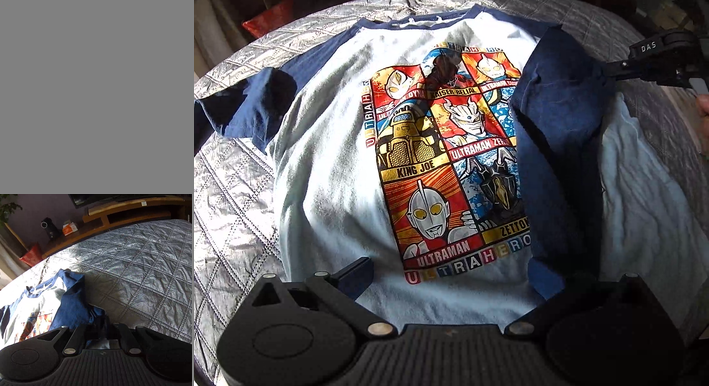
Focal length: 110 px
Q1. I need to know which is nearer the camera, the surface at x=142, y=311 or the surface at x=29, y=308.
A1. the surface at x=142, y=311

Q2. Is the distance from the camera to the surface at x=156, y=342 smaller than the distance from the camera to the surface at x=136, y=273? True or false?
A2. true

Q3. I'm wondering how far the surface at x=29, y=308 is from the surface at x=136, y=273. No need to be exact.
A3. around 303 mm

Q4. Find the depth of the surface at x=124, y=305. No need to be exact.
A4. around 188 mm

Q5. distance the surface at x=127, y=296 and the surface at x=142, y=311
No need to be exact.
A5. around 41 mm

